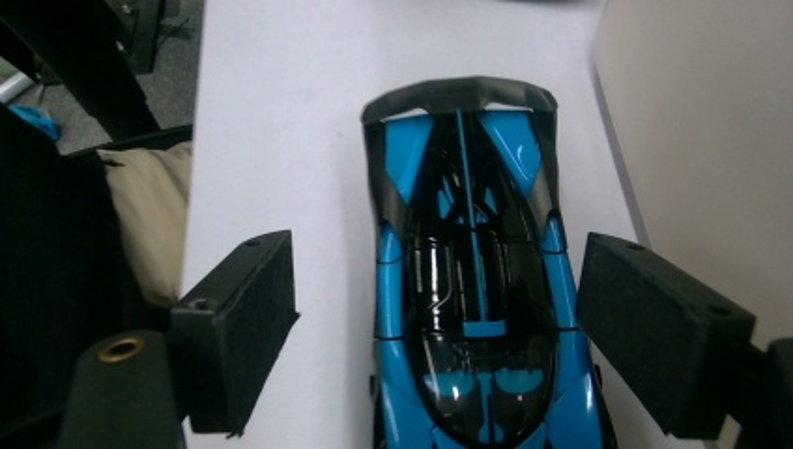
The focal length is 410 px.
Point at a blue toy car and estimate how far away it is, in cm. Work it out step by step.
Position in the image: (472, 300)
Edges: (377, 269), (567, 261)
Apparent size = sqrt((567 - 377)^2 + (269 - 261)^2) = 190 px
Physical size: about 6.0 cm
Distance = focal length * physical size / apparent size = 410 * 6.0 / 190 = 12.9 cm
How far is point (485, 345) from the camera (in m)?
0.117
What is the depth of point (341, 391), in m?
0.140
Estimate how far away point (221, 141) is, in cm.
18.4
